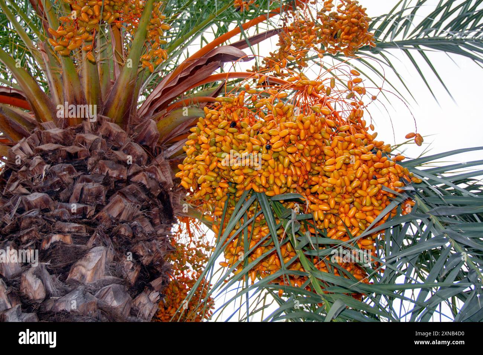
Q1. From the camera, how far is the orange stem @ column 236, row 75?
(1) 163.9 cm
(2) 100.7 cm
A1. 1

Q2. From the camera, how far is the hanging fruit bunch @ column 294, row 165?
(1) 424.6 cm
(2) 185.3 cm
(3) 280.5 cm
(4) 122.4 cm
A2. 4

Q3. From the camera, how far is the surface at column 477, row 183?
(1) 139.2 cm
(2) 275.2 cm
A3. 1

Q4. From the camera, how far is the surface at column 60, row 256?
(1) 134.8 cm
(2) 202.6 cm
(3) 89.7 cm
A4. 1

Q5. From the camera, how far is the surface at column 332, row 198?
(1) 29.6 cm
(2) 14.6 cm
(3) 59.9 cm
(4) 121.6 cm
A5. 4

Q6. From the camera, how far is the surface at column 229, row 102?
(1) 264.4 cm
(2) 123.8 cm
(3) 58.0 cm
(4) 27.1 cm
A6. 2

